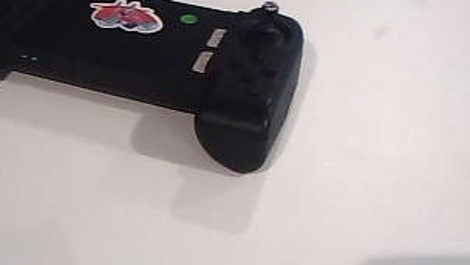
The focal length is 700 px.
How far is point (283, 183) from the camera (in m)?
0.37
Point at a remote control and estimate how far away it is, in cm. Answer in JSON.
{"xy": [221, 65], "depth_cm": 38.3}
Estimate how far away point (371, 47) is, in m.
0.46
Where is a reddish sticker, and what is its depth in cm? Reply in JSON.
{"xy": [122, 14], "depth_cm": 43.8}
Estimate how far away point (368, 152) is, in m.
0.39
